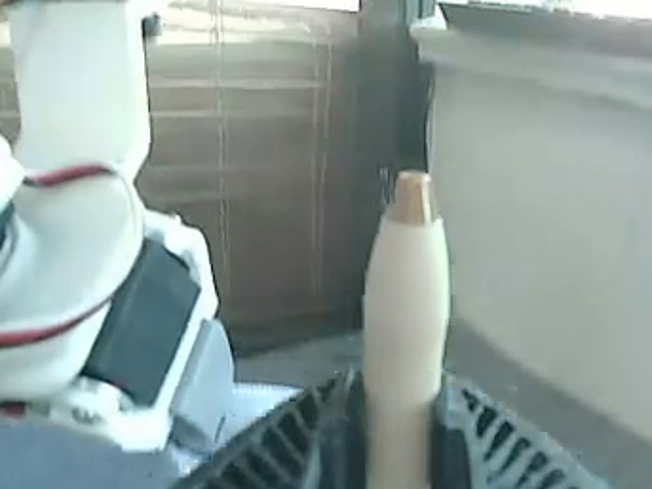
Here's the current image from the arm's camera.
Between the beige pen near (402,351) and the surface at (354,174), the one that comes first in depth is the beige pen near (402,351).
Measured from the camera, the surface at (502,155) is 69 cm away.
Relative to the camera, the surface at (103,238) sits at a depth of 18 cm.
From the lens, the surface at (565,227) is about 64 cm away.
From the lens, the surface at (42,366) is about 18 cm away.
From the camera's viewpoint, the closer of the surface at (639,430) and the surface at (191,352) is the surface at (191,352).
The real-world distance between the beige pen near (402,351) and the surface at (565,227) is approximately 56 cm.
